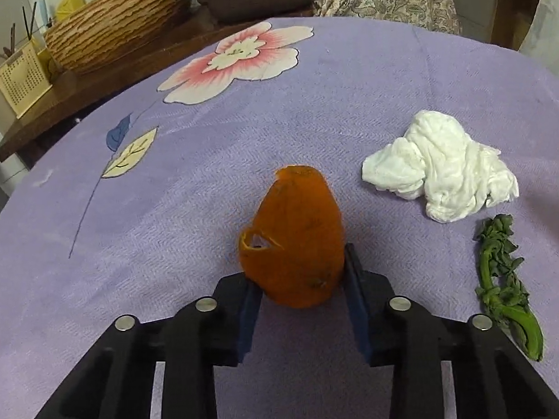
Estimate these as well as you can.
Looking at the orange peel located at <294, 236>, how wide is it, in m? Round it. -> Approximately 0.04 meters.
Work out how far the green stalk located at <507, 281> is from the orange peel located at <294, 236>. Measure in m. Round it. -> Approximately 0.11 meters.
